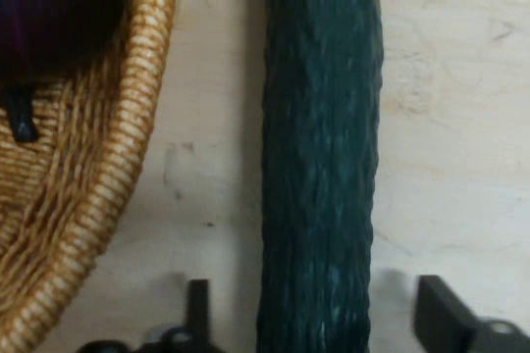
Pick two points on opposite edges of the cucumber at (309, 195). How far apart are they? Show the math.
Physical size ≈ 3.5 cm
Endpoints: (262, 193), (372, 198)
Size in the image = √((372 − 262)² + (198 − 193)²) = 110 px
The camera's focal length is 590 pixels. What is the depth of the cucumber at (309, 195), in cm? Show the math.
Depth = focal length × physical size ÷ size in the image = 590 × 3.5 ÷ 110 = 18.8 cm
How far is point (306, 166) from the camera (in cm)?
18.9
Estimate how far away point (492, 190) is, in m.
0.22
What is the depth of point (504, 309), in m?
0.21
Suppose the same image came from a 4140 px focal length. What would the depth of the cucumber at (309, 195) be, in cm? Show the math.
Depth = focal length × physical size ÷ size in the image = 4140 × 3.5 ÷ 110 = 131.7 cm
